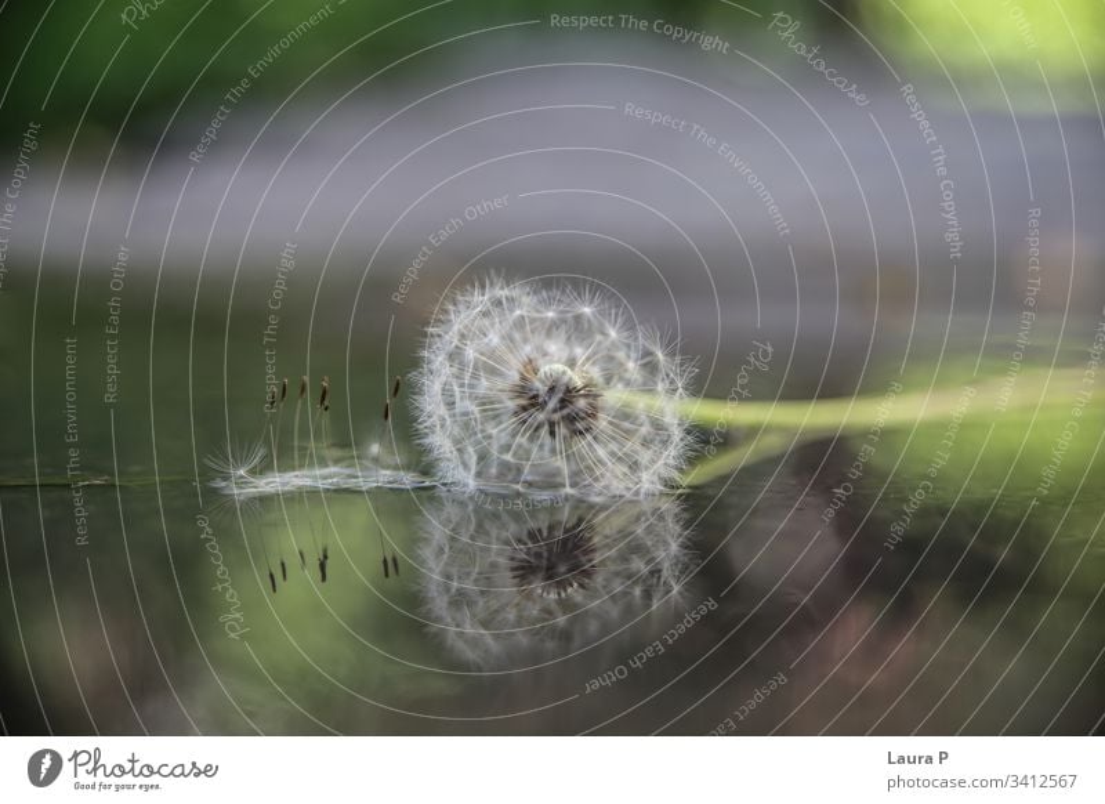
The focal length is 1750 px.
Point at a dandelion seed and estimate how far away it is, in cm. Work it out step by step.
Location: (550, 394)
Edges: (423, 364), (685, 427)
Size in the image = √((685 - 423)² + (427 - 364)²) = 269 px
Actual size ≈ 4.3 cm
Distance = focal length × actual size / size in the image = 1750 × 4.3 / 269 = 28.0 cm
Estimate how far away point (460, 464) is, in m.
0.279
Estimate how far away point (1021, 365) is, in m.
0.284
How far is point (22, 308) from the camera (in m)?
0.280
